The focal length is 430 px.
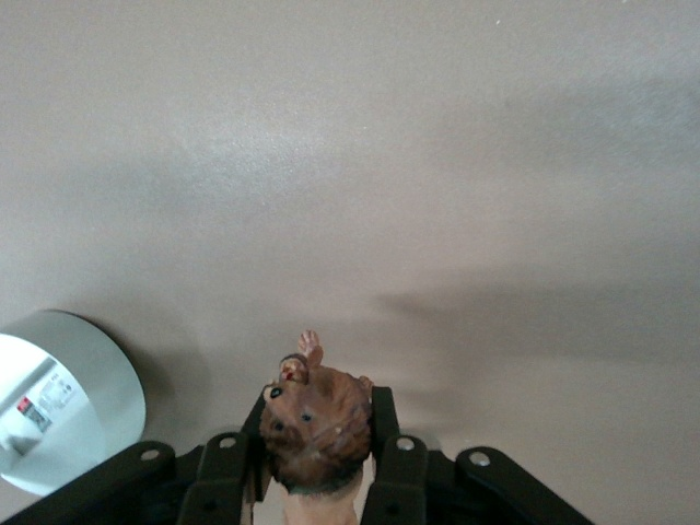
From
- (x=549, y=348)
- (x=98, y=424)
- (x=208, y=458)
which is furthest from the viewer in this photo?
(x=98, y=424)

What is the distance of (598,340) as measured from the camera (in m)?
0.20

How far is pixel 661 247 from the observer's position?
0.19 meters

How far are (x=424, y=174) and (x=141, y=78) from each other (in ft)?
0.51

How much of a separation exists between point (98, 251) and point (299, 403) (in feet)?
0.64

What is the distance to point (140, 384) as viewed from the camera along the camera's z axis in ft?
0.91

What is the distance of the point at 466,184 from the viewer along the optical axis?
0.20 meters

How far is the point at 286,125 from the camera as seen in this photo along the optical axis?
0.21 meters

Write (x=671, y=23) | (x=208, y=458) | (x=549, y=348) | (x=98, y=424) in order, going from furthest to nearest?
1. (x=98, y=424)
2. (x=549, y=348)
3. (x=671, y=23)
4. (x=208, y=458)

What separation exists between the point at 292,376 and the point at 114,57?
7.80 inches

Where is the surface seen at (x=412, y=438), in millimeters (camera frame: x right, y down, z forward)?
(17, 49, 122)

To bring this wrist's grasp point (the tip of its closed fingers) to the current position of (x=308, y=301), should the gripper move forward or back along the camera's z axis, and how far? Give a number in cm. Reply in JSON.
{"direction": "forward", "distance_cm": 6.7}

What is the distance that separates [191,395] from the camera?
268 mm

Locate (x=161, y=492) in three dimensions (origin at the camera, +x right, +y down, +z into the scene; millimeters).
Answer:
(-48, 56, 105)

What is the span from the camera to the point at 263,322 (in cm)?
24.2

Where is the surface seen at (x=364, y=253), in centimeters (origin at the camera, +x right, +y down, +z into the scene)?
(0.6, -0.7, 21.7)

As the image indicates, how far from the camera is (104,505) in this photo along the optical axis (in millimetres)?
92

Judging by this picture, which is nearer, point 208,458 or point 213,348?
point 208,458

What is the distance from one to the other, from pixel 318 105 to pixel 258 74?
33 mm

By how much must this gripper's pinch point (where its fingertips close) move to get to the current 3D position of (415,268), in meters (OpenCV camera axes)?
(0.041, -0.062, 0.049)

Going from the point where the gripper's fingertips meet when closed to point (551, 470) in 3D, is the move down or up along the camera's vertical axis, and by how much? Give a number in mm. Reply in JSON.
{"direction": "down", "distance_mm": 47}

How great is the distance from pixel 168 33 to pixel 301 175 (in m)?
0.10

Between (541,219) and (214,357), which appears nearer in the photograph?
(541,219)

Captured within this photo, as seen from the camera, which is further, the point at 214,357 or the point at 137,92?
the point at 214,357

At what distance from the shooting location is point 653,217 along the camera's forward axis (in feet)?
0.60

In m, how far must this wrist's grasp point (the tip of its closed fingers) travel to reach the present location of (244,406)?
0.11

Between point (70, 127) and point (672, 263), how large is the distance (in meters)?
0.31
